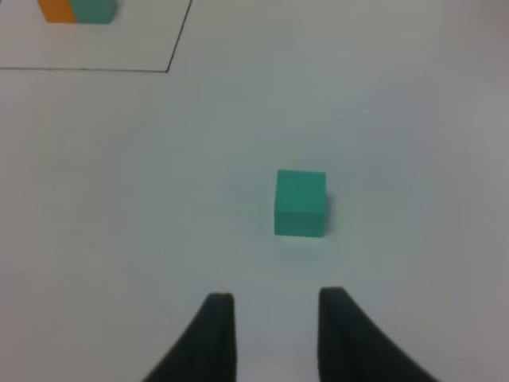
The teal cube is roughly 42 mm across.
The estimated depth of the teal cube from the camera is 380 mm.
